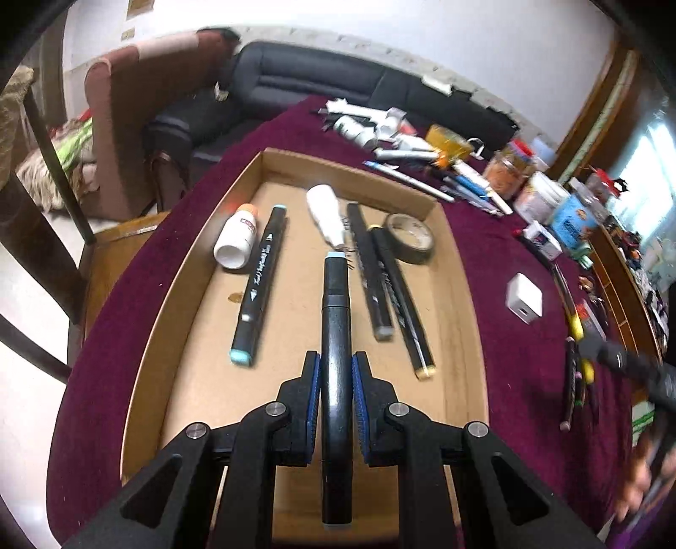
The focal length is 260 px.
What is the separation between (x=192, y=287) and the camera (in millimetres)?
155

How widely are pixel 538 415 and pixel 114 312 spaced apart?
0.40m

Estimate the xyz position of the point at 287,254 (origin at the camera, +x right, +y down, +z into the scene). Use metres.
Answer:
(-0.038, -0.031, 0.209)

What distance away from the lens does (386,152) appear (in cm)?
35.3

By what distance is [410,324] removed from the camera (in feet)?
0.62

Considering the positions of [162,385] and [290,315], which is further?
[290,315]

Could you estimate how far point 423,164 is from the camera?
1.241ft

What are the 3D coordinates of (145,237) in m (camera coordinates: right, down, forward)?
(-0.447, -0.129, 0.490)

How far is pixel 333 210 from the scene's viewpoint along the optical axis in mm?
223

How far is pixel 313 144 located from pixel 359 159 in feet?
0.23

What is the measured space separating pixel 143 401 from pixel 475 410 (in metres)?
0.20

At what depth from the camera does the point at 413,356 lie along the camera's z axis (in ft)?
0.59

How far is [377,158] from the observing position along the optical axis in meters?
0.36

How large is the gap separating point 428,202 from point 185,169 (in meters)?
1.11

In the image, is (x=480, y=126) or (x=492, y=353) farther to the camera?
(x=480, y=126)

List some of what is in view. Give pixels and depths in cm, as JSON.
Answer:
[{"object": "white tube", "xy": [328, 216], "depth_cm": 22.0}, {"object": "orange cap", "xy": [247, 209], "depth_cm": 20.2}, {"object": "maroon tablecloth", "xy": [499, 237], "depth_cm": 34.4}, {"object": "white square box", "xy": [524, 300], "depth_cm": 24.3}, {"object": "cardboard tray", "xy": [178, 279], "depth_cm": 13.6}]

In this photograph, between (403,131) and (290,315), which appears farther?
(403,131)

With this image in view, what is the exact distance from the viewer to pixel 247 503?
42 mm
